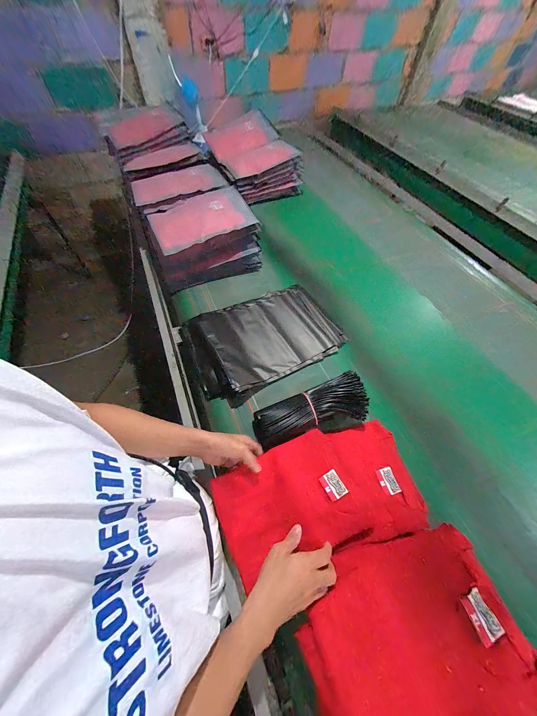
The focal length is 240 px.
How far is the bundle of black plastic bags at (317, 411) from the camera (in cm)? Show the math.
Opposite edges: (256, 439), (366, 391)
Physical span: about 28.2 cm
Apparent span = sqrt((366 - 256)^2 + (439 - 391)^2) = 120 px
Distance from the camera = focal length * physical span / apparent span = 240 * 28.2 / 120 = 56.4 cm
